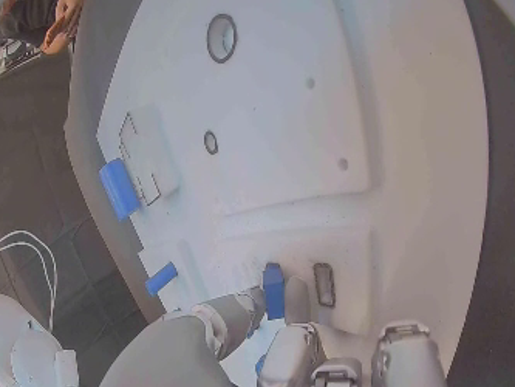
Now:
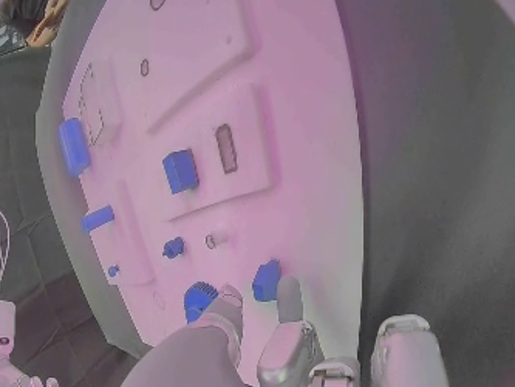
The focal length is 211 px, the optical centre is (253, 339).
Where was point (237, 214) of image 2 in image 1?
[324, 330]
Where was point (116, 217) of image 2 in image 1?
[180, 274]
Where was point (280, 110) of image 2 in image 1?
[390, 269]
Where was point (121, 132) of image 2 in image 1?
[180, 195]
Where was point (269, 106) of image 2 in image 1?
[379, 259]
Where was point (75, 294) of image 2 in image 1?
[121, 290]
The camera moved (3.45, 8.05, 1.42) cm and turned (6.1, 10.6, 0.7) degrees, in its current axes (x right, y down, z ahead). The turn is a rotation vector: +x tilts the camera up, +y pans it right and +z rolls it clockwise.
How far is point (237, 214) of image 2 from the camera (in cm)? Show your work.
In image 1: (324, 330)
Lens distortion: too large to triangulate
Estimated depth ≈ 13.8 cm
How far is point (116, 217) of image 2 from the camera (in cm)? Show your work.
In image 1: (180, 274)
Lens distortion: too large to triangulate
Estimated depth ≈ 20.2 cm
